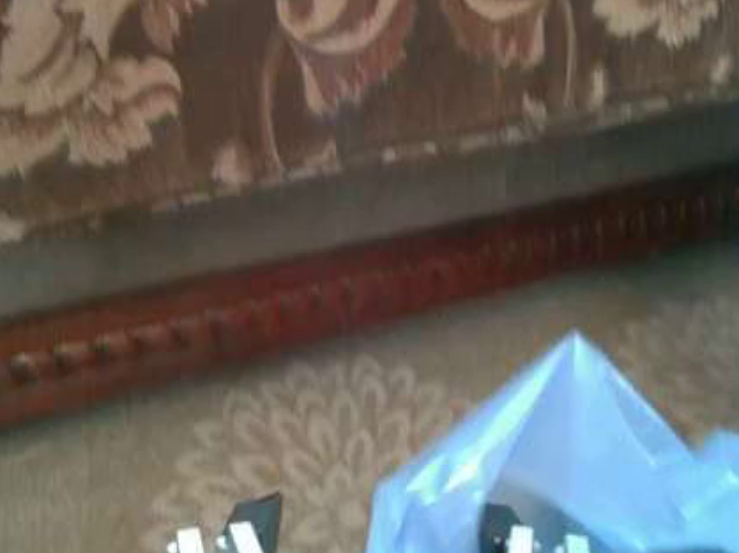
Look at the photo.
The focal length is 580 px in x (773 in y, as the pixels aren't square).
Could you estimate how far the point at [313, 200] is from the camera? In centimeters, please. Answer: 64.4 centimeters
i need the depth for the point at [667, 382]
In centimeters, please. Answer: 80.6 centimeters
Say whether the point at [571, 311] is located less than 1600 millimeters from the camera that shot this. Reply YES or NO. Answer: YES
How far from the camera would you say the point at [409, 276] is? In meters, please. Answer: 0.721 meters
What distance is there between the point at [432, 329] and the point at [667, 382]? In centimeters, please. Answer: 32.7 centimeters
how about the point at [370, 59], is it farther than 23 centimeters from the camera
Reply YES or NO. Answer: YES
